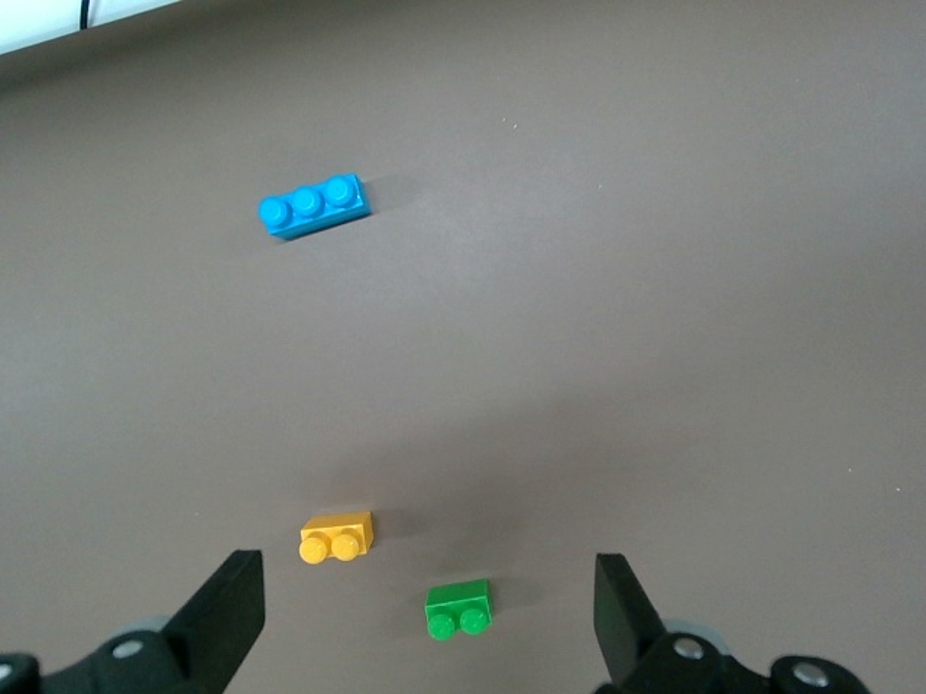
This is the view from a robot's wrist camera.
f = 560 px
Asked to hand over the right-hand one of the two as seen in the picture, which would you give, the green two-stud brick at (457, 606) or the blue three-stud brick at (313, 208)?
Answer:
the green two-stud brick
If the frame were rotated by two half-turns, where would the green two-stud brick at (457, 606) sit relative to the blue three-stud brick at (313, 208), right or left?
Answer:
right
